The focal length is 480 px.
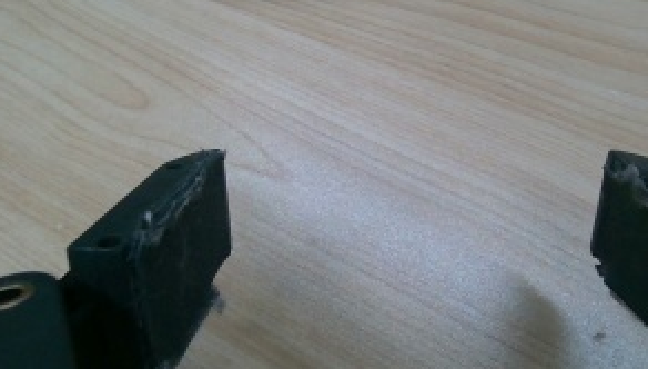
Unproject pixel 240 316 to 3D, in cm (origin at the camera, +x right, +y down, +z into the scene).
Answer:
(-1.8, 2.9, 11.1)

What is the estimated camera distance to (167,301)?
7.5cm

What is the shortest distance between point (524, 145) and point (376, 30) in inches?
2.49

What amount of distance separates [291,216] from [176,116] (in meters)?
0.049

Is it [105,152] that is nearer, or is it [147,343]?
[147,343]

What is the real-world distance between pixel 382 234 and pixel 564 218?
1.84 inches

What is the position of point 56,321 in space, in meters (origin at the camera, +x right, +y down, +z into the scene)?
(-0.031, 0.016, 0.060)

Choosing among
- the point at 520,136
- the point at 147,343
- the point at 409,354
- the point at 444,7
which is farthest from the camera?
the point at 444,7

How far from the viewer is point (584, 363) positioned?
0.100 m

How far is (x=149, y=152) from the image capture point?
0.138m

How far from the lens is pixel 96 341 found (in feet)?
0.226

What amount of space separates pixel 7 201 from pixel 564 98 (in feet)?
0.514

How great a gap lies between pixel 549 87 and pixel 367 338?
0.094 m

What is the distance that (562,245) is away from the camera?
114 millimetres

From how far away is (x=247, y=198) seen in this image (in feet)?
0.418

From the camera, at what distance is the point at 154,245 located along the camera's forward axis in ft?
0.232

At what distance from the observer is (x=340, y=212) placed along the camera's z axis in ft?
0.405

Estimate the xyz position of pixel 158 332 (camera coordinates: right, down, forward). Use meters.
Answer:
(-0.023, 0.021, 0.072)

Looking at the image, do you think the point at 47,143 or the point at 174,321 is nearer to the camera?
the point at 174,321

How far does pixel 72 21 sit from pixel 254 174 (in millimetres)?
93

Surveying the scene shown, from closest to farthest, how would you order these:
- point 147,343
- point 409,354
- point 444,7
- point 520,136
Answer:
point 147,343 → point 409,354 → point 520,136 → point 444,7

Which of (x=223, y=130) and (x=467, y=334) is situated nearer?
(x=467, y=334)

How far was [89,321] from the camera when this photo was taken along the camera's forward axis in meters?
0.067
